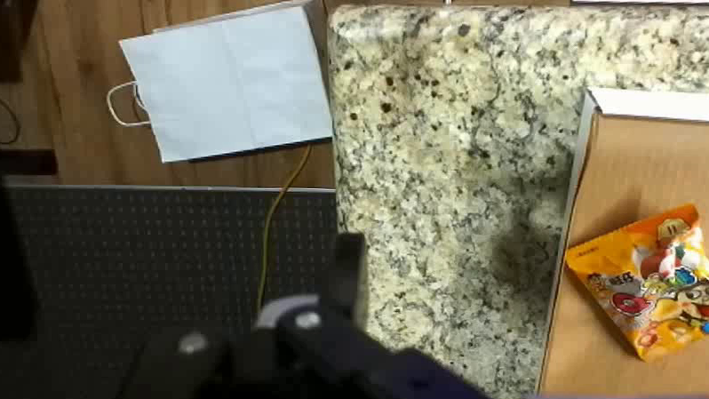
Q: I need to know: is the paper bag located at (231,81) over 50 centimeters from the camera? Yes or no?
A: yes
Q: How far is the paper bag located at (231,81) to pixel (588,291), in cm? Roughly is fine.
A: 95 centimeters
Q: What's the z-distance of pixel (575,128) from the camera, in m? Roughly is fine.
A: 0.40 meters
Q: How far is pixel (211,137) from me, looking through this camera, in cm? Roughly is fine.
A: 131 centimeters
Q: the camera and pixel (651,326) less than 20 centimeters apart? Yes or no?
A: no
